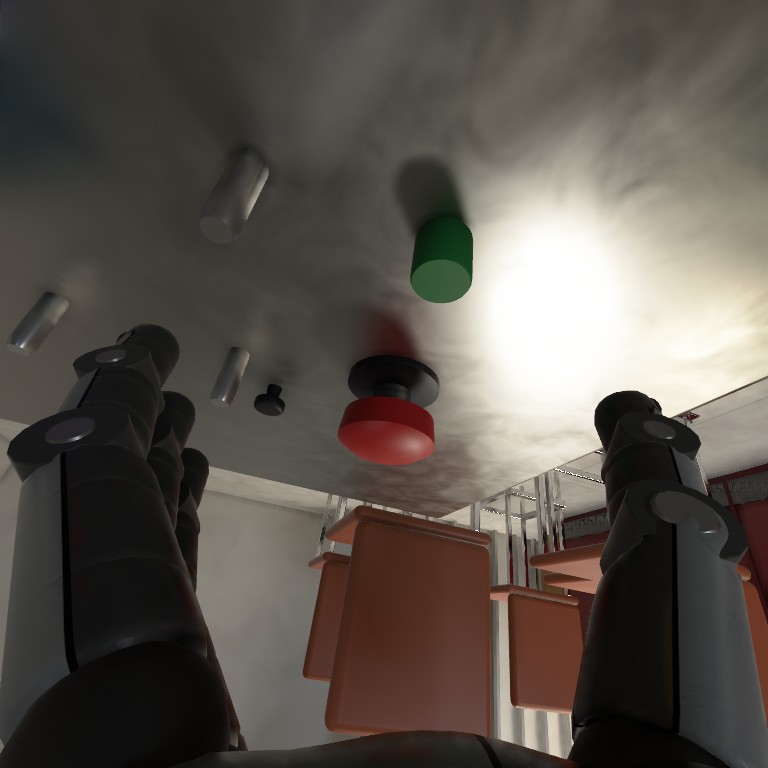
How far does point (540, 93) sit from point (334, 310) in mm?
192

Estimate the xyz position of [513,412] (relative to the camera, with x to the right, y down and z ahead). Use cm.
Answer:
(13.4, 3.0, 41.9)

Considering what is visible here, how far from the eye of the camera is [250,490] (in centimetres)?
391.6

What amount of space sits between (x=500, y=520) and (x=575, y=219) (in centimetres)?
379.6

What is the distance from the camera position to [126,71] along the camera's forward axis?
0.638 feet

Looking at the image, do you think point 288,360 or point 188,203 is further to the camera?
point 288,360

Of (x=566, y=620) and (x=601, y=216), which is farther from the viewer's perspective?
(x=566, y=620)

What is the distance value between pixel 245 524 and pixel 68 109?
4.35 meters

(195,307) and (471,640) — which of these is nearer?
(195,307)

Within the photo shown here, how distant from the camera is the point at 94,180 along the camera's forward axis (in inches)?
9.78

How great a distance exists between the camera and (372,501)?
0.77 m

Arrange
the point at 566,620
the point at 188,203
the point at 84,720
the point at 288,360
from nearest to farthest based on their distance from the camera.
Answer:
the point at 84,720 → the point at 188,203 → the point at 288,360 → the point at 566,620

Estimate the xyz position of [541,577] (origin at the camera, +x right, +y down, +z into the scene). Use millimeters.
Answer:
(1470, 1805, 3769)

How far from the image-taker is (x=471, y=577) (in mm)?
1083

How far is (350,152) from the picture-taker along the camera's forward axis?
0.699 ft

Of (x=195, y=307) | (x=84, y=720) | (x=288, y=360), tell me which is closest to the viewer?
(x=84, y=720)

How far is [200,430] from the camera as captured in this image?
1.895 ft

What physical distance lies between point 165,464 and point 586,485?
3.01 meters

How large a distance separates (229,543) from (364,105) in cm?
439.0

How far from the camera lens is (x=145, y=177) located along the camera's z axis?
0.24 meters

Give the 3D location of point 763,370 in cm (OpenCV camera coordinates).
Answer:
(29.6, -1.1, 31.5)

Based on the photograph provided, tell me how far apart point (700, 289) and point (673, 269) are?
2.8cm

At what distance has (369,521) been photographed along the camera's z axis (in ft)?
3.57
